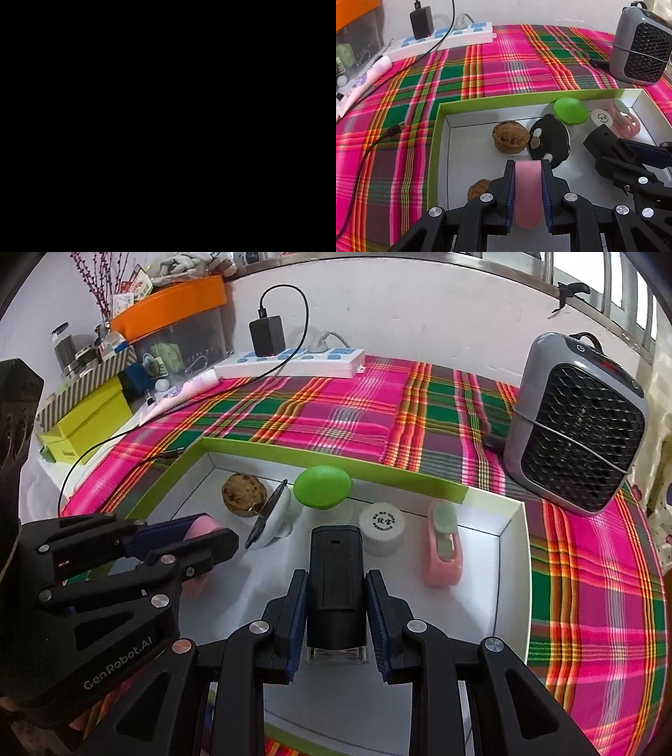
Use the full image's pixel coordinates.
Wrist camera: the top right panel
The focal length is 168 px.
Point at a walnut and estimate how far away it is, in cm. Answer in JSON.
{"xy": [510, 136], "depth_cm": 13.4}
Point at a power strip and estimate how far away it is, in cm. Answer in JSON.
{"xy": [448, 40], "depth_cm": 27.5}
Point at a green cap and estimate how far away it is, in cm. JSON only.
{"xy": [570, 107], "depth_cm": 15.1}
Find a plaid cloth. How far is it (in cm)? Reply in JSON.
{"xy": [500, 68], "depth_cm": 24.1}
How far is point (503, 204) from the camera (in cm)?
7.4
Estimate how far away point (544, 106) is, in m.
0.165
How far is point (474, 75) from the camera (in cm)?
22.4
